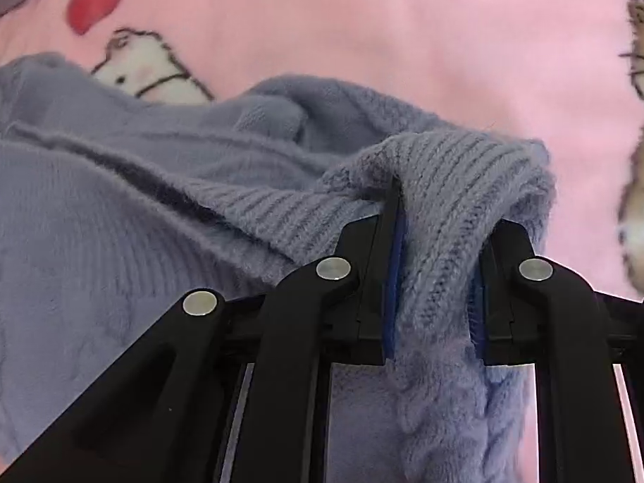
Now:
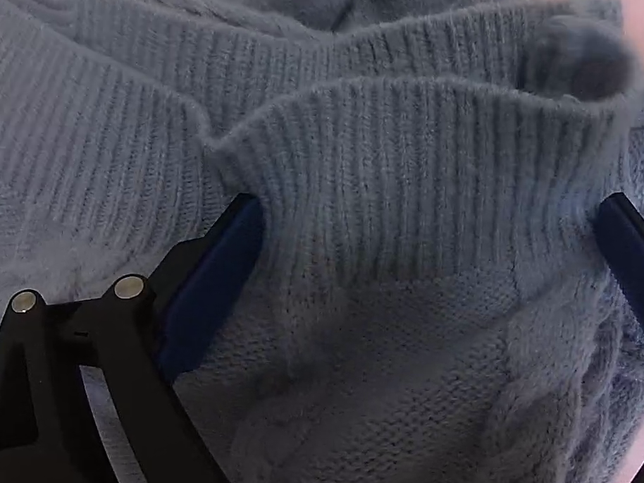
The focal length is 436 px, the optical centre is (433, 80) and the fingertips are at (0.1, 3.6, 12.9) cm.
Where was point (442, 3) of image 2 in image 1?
[356, 119]
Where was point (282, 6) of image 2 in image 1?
[259, 131]
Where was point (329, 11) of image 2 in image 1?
[289, 132]
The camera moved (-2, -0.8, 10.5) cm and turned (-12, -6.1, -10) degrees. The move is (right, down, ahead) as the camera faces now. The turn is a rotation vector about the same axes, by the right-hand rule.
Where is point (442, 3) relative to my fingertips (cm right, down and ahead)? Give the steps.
Match in image 1: (356, 119)
Lens distortion: small
Without the rotation = (356, 119) rotated by (12, 6.1, 10) degrees = (405, 18)
Shift in x = 405 − 442 = -37 px
Pixels from centre = 405 − 433 = -28 px
Depth = (focal length × move right − pixels from centre × move ahead) / shift = (436 × (-2) − (-28) × 10.5) / (-37) = (-872 − (-294)) / (-37) = -578 / (-37) = 15.6 cm
Right of the camera = (x − centre x) × depth / focal length = (442 − 433) × 15.6 / 436 = 0.3 cm
Down from the camera = (y − centre y) × depth / focal length = (3 − 80) × 15.6 / 436 = -2.8 cm
Offset = (right, down, depth) − fingertips = (0.3, -2.8, 15.6) − (0.1, 3.6, 12.9) = (0.2, -6.4, 2.7) cm
Between the fingers? no
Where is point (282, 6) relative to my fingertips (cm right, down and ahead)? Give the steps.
Match in image 1: (259, 131)
Lens distortion: too large to triangulate
Depth ≈ 13.5 cm
Right of the camera ≈ -4.9 cm
Down from the camera ≈ -2.4 cm
Offset = (right, down, depth) − fingertips = (-4.9, -2.4, 13.5) − (0.1, 3.6, 12.9) = (-5.0, -6.0, 0.6) cm
Between the fingers? no
